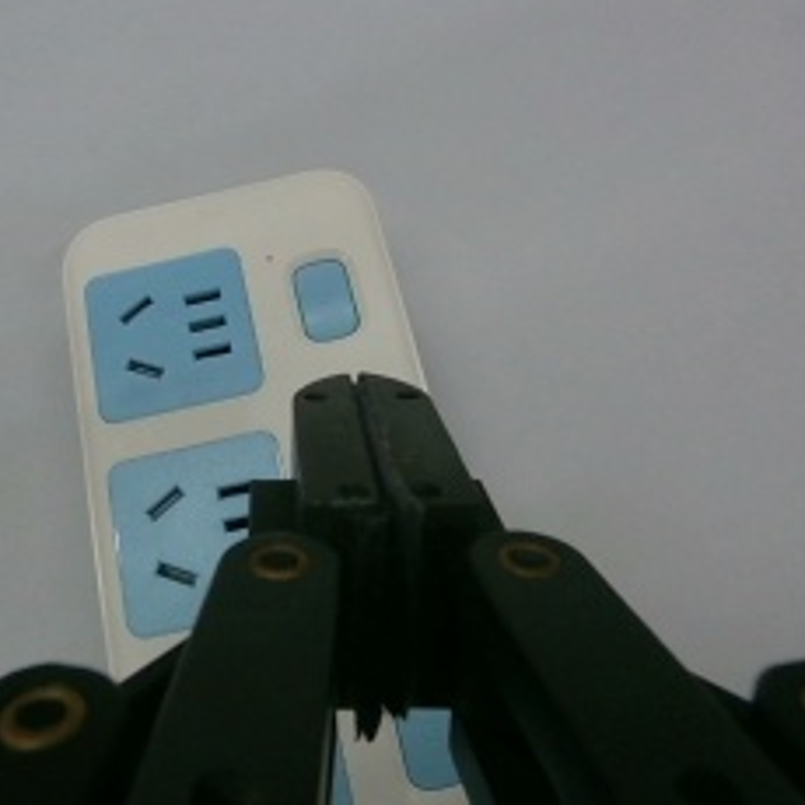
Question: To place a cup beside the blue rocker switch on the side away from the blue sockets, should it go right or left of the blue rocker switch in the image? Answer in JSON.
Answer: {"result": "right"}

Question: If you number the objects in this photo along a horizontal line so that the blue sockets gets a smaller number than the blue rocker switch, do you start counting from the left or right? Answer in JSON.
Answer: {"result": "left"}

